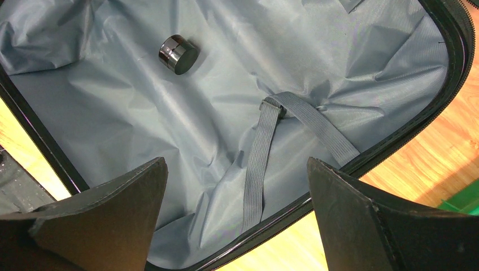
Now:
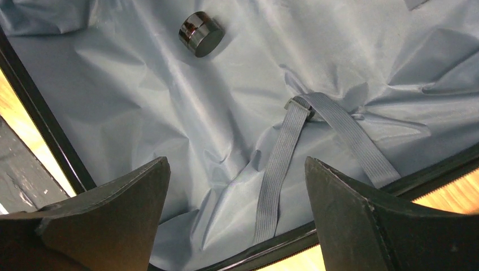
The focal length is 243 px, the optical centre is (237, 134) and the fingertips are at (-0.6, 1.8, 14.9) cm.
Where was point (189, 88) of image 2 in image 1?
[173, 103]
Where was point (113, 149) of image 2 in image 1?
[110, 165]
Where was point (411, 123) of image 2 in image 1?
[366, 107]
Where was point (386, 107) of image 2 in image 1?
[345, 97]
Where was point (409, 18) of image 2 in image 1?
[350, 20]
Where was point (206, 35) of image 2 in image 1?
[182, 54]
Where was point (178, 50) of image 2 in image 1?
[160, 70]
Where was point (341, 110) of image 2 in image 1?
[306, 104]
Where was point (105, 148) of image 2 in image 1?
[102, 165]
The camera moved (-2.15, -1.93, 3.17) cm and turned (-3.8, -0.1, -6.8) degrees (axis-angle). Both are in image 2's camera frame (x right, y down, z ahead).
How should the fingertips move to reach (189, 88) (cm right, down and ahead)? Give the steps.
Match in image 1: (173, 103)
Lens distortion: small
Without the rotation = (173, 103) rotated by (3.8, 0.1, 6.8) degrees = (178, 79)
Shift in x = 178 − 189 = -11 px
Pixels from centre = 178 − 237 = -59 px
Depth = (focal length × move right − pixels from centre × move ahead) / shift = (243 × (-2.15) − (-59) × 3.17) / (-11) = (-522.45 − (-187.03)) / (-11) = -335.42 / (-11) = 30.5 cm
Right of the camera = (x − centre x) × depth / focal length = (189 − 237) × 30.5 / 243 = -6.0 cm
Down from the camera = (y − centre y) × depth / focal length = (88 − 134) × 30.5 / 243 = -5.8 cm
Offset = (right, down, depth) − fingertips = (-6.0, -5.8, 30.5) − (-0.6, 1.8, 14.9) = (-5.4, -7.6, 15.6) cm
Would the fingertips close on that exact spot? no
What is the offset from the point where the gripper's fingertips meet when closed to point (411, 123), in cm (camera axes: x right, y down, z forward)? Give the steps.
Match in image 1: (366, 107)
Lens distortion: small
Without the rotation = (366, 107) rotated by (3.8, 0.1, 6.8) degrees = (371, 106)
Shift in x = 371 − 411 = -40 px
Pixels from centre = 371 − 237 = 134 px
Depth = (focal length × move right − pixels from centre × move ahead) / shift = (243 × (-2.15) − 134 × 3.17) / (-40) = (-522.45 − 424.78) / (-40) = -947.23 / (-40) = 23.7 cm
Right of the camera ≈ 17.2 cm
Down from the camera ≈ -1.1 cm
Offset = (right, down, depth) − fingertips = (17.2, -1.1, 23.7) − (-0.6, 1.8, 14.9) = (17.8, -2.9, 8.8) cm
Would the fingertips close on that exact spot? no
